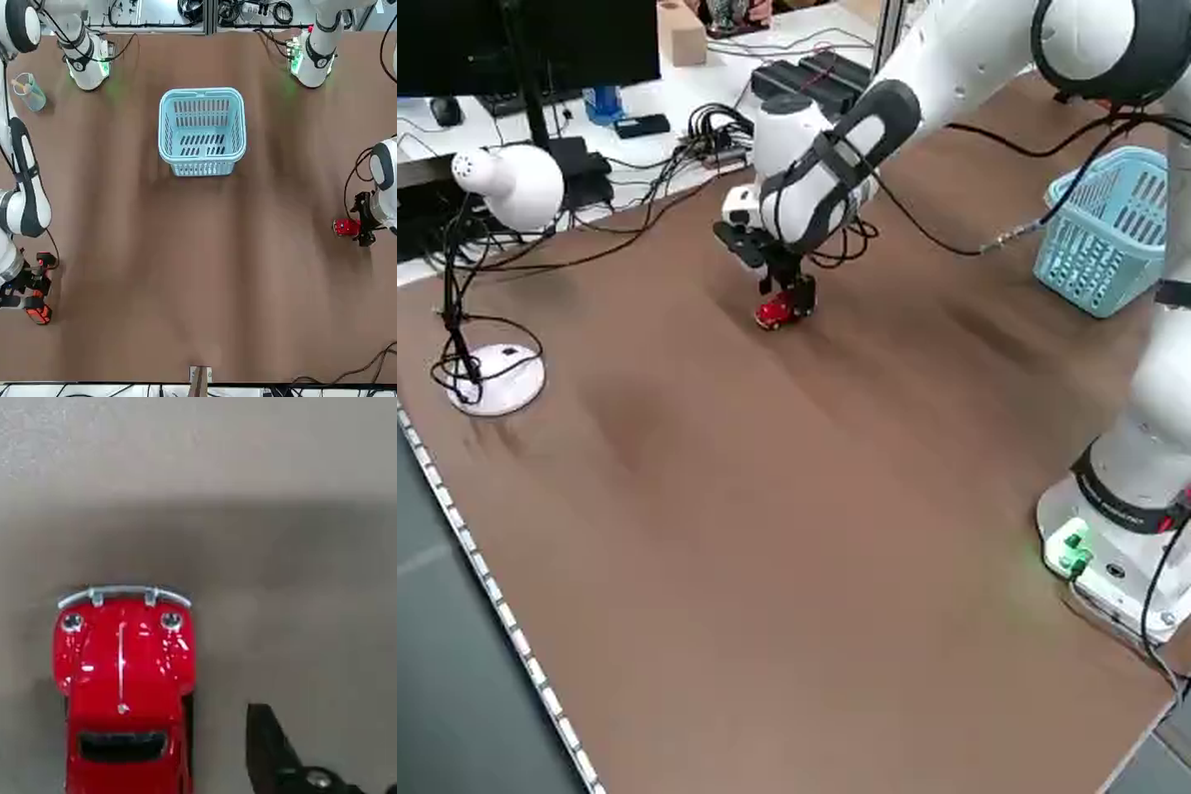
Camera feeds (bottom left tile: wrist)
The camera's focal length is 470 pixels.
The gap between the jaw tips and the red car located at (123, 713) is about 2 centimetres.
